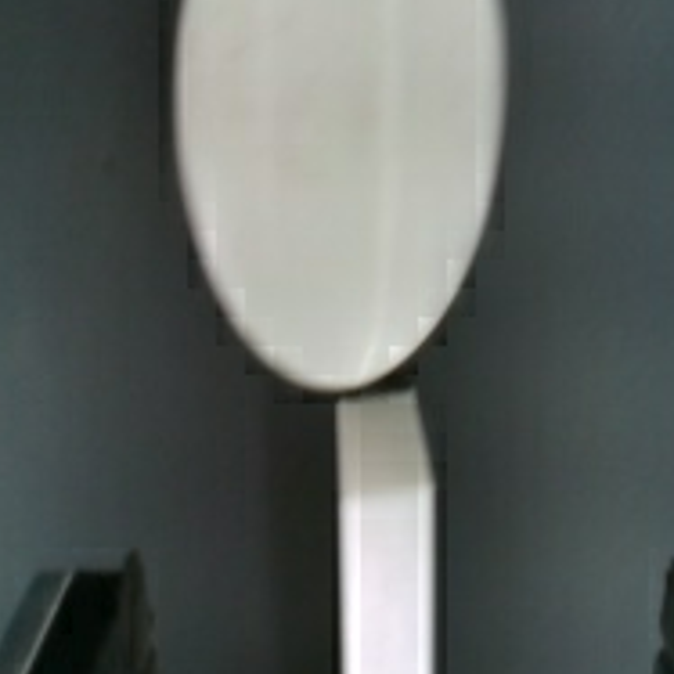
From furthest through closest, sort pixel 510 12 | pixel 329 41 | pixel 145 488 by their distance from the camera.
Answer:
pixel 145 488, pixel 510 12, pixel 329 41

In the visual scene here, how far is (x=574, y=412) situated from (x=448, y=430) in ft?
0.119

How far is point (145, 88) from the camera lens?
13.7 centimetres

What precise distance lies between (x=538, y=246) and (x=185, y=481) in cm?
10.2

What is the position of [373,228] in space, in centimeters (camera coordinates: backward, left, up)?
(-10.0, -0.6, 1.1)

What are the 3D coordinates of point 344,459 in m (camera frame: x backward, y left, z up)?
(-0.137, -0.002, -0.017)

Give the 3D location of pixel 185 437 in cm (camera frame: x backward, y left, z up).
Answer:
(-15.6, 4.0, -1.5)

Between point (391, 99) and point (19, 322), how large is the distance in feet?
0.344

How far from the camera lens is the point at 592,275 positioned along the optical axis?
0.151m

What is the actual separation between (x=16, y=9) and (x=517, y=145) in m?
0.120

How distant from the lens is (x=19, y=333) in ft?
0.486

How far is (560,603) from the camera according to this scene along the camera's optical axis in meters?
0.171

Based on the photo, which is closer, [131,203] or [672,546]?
[131,203]

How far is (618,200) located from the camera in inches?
5.79

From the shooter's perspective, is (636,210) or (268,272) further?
(636,210)

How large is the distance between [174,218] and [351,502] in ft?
0.196

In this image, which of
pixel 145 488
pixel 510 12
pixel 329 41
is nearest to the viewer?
pixel 329 41

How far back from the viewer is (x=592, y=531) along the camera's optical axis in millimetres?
167

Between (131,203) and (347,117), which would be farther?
(131,203)

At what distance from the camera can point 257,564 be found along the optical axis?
0.164 m

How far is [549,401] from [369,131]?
0.088 m

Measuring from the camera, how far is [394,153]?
0.318 ft

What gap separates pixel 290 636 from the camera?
0.555ft
